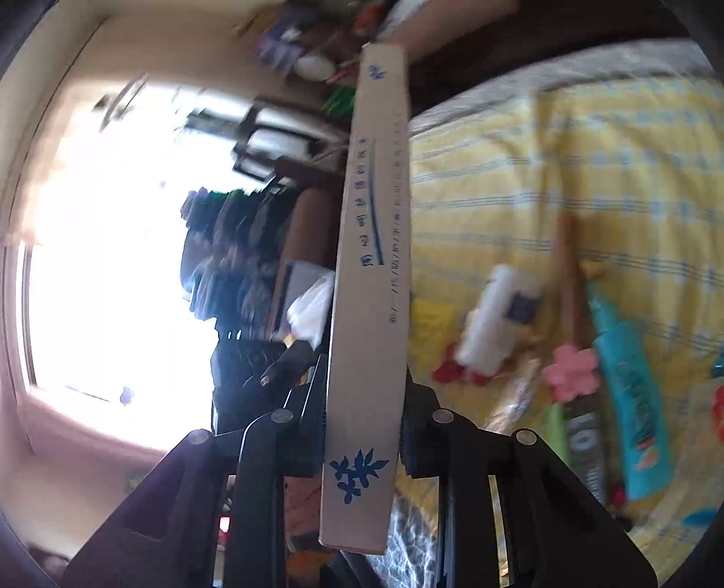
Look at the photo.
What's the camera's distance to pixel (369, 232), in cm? 9.8
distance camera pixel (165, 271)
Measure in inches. 58.0
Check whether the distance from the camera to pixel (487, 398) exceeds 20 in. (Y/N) N.
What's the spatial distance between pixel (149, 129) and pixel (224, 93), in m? 0.537
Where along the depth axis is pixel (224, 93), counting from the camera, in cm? 125.6
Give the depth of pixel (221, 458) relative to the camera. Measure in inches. 2.6
